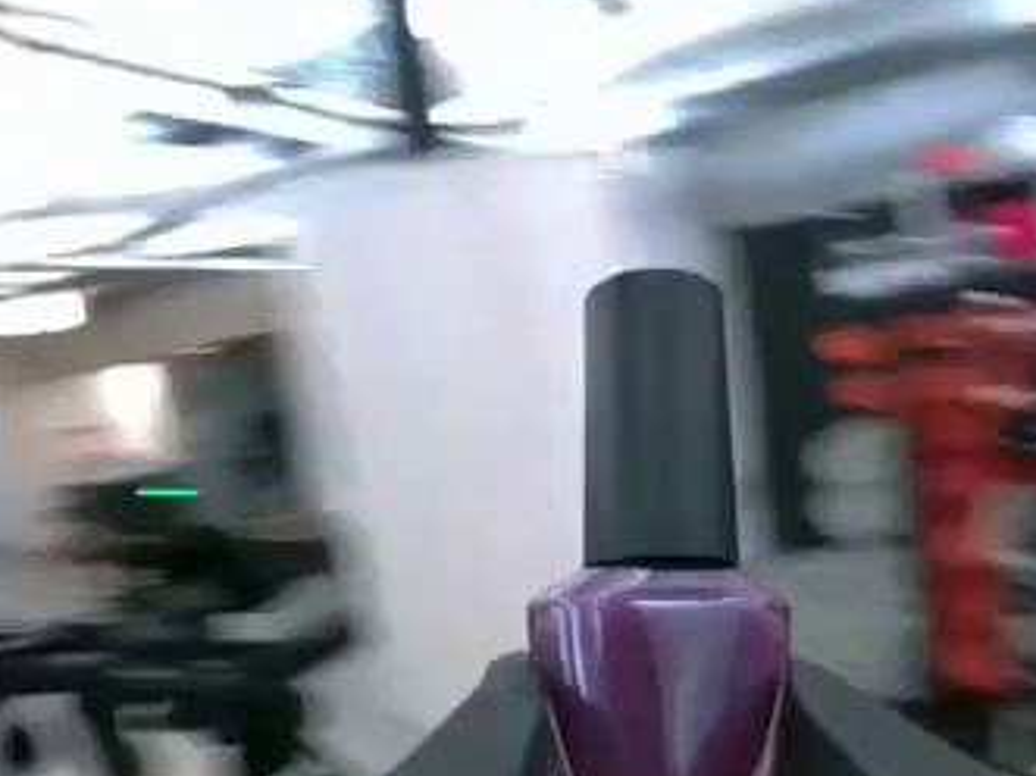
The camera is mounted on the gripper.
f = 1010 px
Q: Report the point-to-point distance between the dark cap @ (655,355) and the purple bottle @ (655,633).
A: 1.1 inches
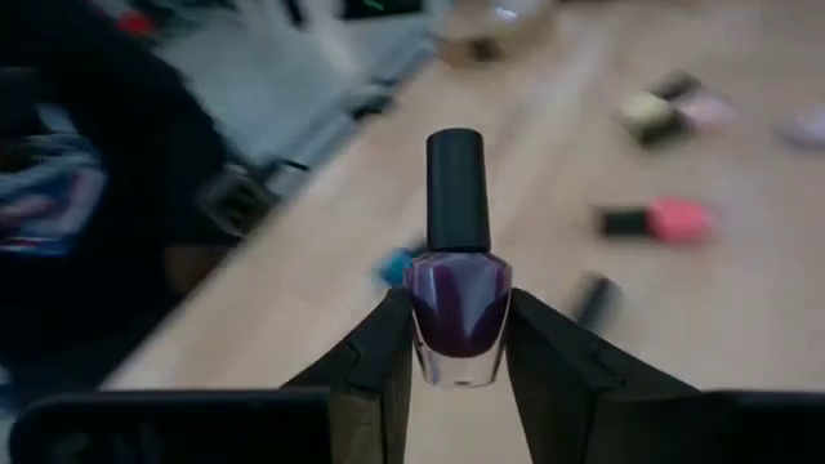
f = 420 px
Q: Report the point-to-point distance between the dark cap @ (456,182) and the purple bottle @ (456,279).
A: 0.9 inches
